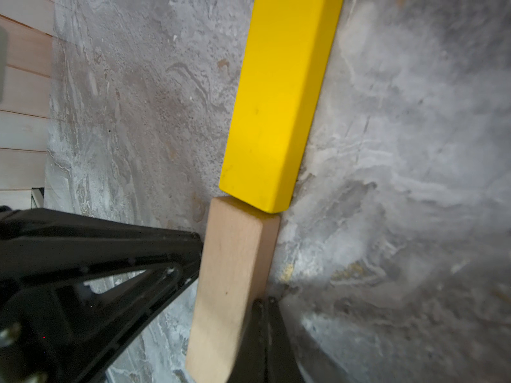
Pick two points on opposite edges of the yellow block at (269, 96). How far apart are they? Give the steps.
Physical size ≈ 3.1 cm
Endpoints: (238, 89), (315, 108)
Apparent size = sqrt((315 - 238)^2 + (108 - 89)^2) = 79 px
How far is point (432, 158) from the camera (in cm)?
6.3
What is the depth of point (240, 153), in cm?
8.5
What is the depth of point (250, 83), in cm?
8.1
